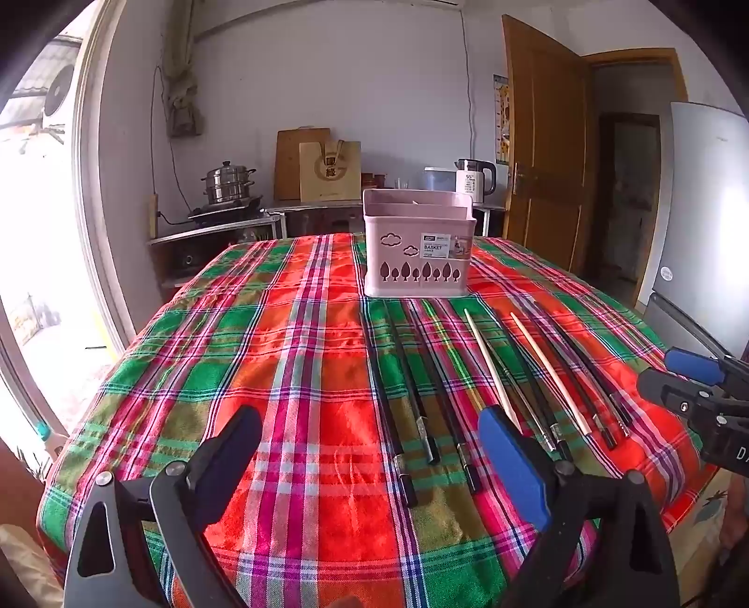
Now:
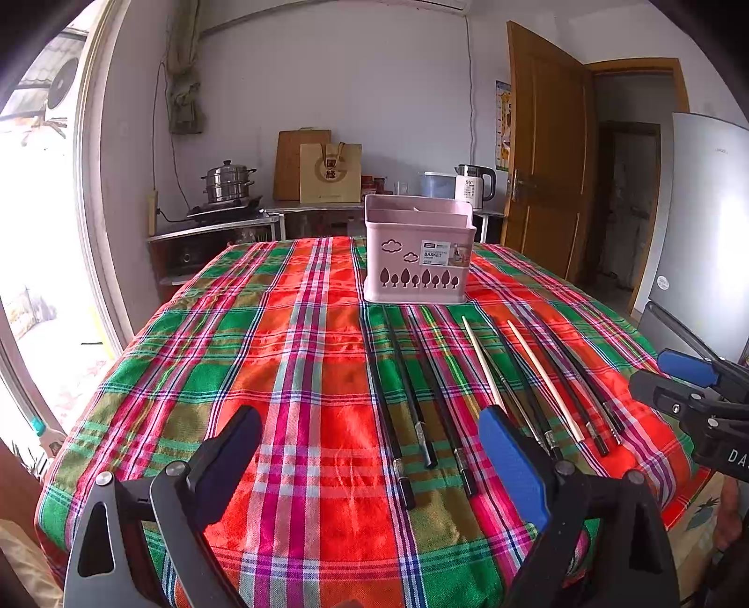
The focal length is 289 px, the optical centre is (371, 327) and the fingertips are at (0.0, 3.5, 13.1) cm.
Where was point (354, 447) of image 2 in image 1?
[354, 444]
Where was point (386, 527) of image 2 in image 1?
[387, 526]
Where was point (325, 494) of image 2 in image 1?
[324, 492]
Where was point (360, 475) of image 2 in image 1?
[360, 472]
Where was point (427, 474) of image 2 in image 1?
[429, 470]
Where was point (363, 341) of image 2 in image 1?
[363, 336]
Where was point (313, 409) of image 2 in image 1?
[312, 406]
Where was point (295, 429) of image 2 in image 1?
[293, 425]
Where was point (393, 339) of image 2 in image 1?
[394, 334]
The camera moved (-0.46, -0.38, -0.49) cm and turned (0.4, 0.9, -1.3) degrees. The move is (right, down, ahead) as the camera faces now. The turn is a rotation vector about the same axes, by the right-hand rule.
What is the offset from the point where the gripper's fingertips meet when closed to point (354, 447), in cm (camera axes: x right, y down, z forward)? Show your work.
Same point in image 1: (354, 444)
Lens distortion: small
Corrected for the turn = (354, 444) rotated by (-0.4, -0.9, 1.3) degrees = (347, 446)
Parallax in x = 347 − 354 = -7 px, too small to triangulate
Estimated depth ≈ 19.1 cm
Right of the camera ≈ -1.2 cm
Down from the camera ≈ 8.5 cm
From the fingertips = (right, down, depth) − fingertips = (-1.2, 8.5, 19.1) − (0.0, 3.5, 13.1) = (-1.2, 5.0, 6.0) cm
Is that point where the fingertips would close? no
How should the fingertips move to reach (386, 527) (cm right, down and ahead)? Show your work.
Same point in image 1: (387, 526)
Lens distortion: too large to triangulate
Estimated depth ≈ 13.8 cm
Right of the camera ≈ 0.9 cm
Down from the camera ≈ 11.6 cm
From the fingertips = (right, down, depth) − fingertips = (0.9, 11.6, 13.8) − (0.0, 3.5, 13.1) = (0.9, 8.1, 0.7) cm
Is that point where the fingertips would close? no
